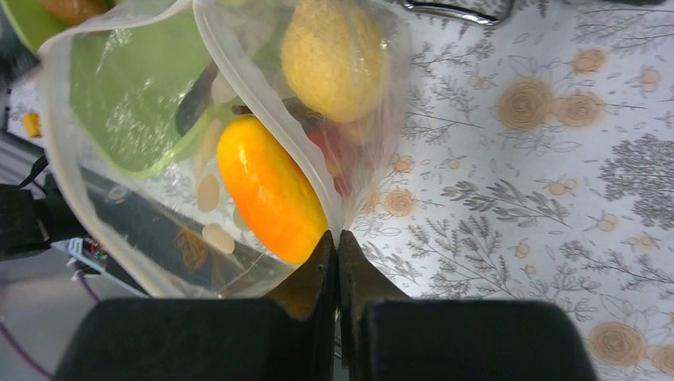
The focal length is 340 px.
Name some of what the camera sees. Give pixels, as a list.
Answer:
- zip-top bag (151,238)

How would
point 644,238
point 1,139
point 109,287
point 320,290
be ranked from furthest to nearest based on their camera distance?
point 1,139 > point 109,287 > point 644,238 > point 320,290

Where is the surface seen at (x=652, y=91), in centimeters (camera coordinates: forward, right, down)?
(26.5, 24.3, -8.0)

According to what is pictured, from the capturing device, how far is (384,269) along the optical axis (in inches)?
14.16

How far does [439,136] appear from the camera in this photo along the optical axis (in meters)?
0.325

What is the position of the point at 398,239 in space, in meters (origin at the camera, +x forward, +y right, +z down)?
(0.350, 0.059, 0.046)

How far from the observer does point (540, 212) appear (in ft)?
0.990

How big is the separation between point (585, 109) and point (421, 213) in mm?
162

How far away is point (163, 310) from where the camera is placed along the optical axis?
3.4 centimetres

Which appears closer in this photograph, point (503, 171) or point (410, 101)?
point (503, 171)

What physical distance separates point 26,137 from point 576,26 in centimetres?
75.6

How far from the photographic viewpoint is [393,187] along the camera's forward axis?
346 millimetres

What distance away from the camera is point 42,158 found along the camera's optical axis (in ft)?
1.741

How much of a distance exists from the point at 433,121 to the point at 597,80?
13.2 centimetres

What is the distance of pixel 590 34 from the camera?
27.5 centimetres

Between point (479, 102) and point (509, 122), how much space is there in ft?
0.104

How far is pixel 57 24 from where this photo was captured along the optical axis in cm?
43.8

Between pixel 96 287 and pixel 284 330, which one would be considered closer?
pixel 284 330
